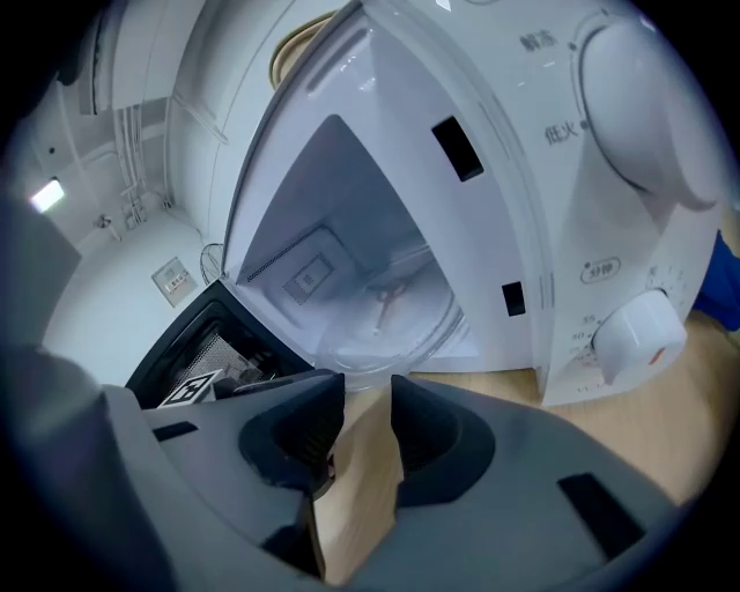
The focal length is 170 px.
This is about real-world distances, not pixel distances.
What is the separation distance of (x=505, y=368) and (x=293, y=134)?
0.219 m

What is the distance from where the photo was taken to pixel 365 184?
302 mm

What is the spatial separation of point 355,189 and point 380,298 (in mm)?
220

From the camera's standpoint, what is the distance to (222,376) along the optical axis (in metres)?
0.141

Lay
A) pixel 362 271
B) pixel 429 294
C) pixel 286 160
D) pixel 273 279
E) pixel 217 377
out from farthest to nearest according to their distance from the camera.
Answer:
pixel 362 271
pixel 273 279
pixel 429 294
pixel 217 377
pixel 286 160

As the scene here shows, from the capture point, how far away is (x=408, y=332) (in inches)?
7.83

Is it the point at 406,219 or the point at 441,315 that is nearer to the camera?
the point at 441,315

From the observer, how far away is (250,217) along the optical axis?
12.1 centimetres

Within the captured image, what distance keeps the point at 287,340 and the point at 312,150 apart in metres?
0.288

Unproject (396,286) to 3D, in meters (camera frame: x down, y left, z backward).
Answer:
(-0.008, -0.050, -0.303)

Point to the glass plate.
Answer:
(393, 330)

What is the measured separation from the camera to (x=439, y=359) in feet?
0.479

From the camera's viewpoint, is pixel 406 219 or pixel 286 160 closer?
pixel 286 160

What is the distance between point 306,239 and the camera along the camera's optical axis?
1.214 feet

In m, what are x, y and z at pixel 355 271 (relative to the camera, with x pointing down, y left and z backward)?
(-0.051, 0.031, -0.449)

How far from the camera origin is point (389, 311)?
0.256 m

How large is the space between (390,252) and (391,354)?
0.880 feet

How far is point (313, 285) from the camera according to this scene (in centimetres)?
37.8
